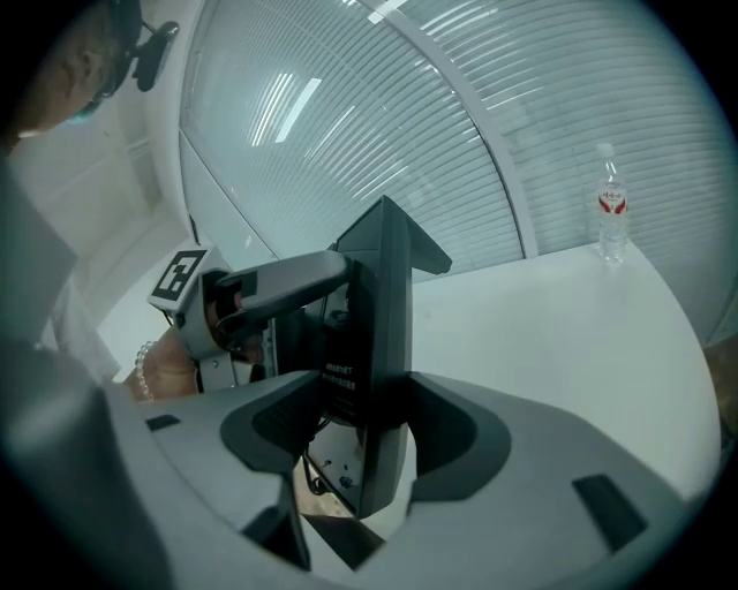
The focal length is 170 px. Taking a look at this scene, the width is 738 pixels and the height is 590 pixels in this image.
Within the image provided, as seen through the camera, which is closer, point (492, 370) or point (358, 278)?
point (358, 278)

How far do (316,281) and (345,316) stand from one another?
0.032 m

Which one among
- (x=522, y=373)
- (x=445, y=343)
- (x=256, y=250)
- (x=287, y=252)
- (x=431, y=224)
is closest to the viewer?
(x=522, y=373)

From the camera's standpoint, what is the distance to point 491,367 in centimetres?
25.7

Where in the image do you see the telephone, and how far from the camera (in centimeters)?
(375, 380), 9.6 centimeters

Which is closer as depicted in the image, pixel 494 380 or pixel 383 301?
pixel 383 301

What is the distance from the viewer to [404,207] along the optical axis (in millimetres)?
483

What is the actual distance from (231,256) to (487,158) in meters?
1.991

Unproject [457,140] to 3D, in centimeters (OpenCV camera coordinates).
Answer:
(20.1, -34.8, 29.9)

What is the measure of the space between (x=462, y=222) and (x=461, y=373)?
383 millimetres

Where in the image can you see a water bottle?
(611, 219)

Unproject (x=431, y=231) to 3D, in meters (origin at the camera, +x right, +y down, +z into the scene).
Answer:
(0.187, -0.182, 0.492)

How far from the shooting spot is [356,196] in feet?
1.702

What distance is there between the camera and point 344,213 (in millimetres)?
585

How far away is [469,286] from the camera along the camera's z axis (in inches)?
17.21

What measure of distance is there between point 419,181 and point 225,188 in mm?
1092

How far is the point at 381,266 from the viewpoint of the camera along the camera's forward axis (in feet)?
0.363

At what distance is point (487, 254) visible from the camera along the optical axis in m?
0.448

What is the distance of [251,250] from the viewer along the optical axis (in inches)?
43.94
